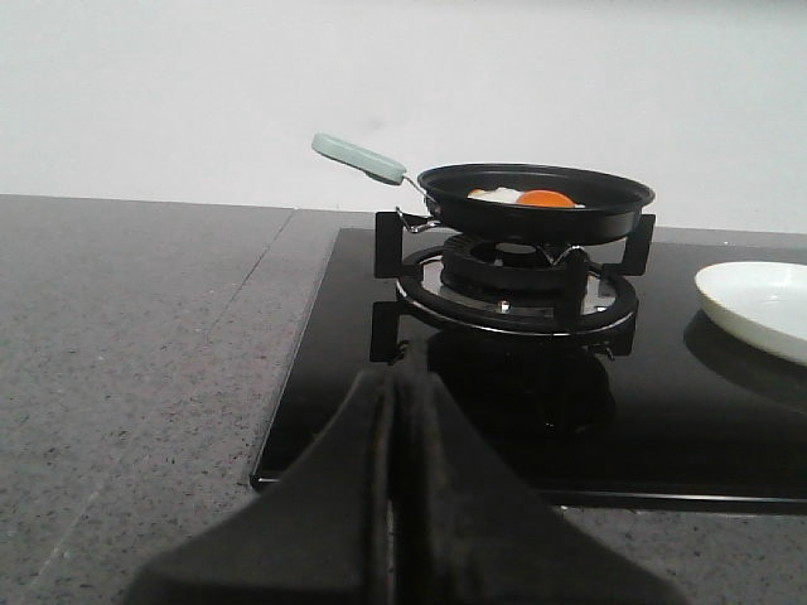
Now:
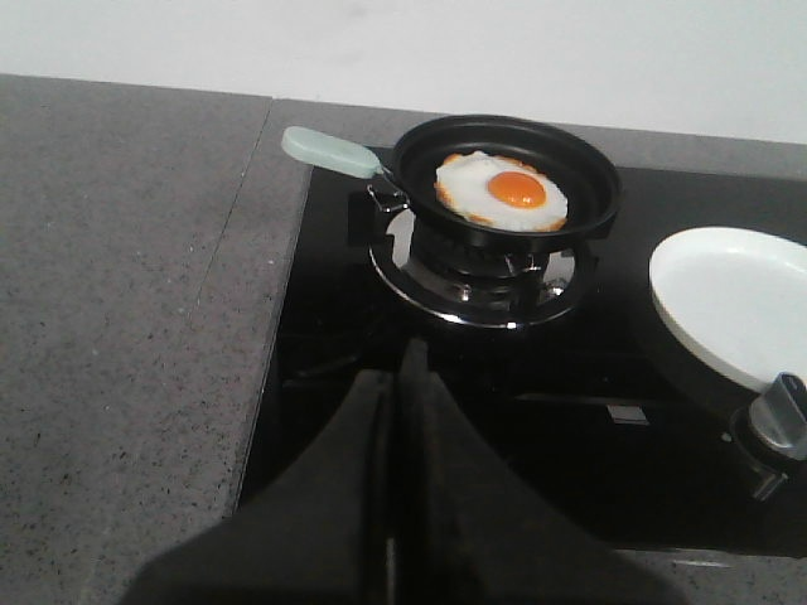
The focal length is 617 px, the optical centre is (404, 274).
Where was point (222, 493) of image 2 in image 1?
[239, 463]
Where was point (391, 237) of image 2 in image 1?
[420, 269]
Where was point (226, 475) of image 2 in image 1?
[243, 449]
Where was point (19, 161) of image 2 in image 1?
[44, 242]
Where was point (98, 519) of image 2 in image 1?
[86, 485]
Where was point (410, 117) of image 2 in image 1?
hidden
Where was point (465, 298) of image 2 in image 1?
[504, 310]
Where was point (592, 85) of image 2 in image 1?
hidden
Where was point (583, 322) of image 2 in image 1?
[635, 334]
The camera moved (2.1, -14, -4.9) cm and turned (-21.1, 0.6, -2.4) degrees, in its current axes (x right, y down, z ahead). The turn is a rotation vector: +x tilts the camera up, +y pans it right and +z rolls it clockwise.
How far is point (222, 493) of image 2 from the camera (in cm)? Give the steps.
Match in image 1: (239, 463)
Lens distortion: small
With the camera's turn undone = (239, 463) rotated by (21.1, -0.6, 2.4) degrees = (236, 223)
Shift in y = 223 - 493 = -270 px
Pixels from centre = 223 - 274 = -51 px
Depth = (focal length * move down - pixels from centre * move ahead) / shift = (617 * (-14) - (-51) * (-4.9)) / (-270) = (-8638 - 249.9) / (-270) = -8887.9 / (-270) = 32.9 cm
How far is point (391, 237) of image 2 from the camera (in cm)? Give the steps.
Match in image 1: (420, 269)
Lens distortion: small
With the camera's turn undone = (420, 269) rotated by (21.1, -0.6, 2.4) degrees = (420, 31)
Shift in y = 31 - 237 = -206 px
Pixels from centre = 31 - 274 = -243 px
Depth = (focal length * move down - pixels from centre * move ahead) / shift = (617 * (-14) - (-243) * (-4.9)) / (-206) = (-8638 - 1190.7) / (-206) = -9828.7 / (-206) = 47.7 cm
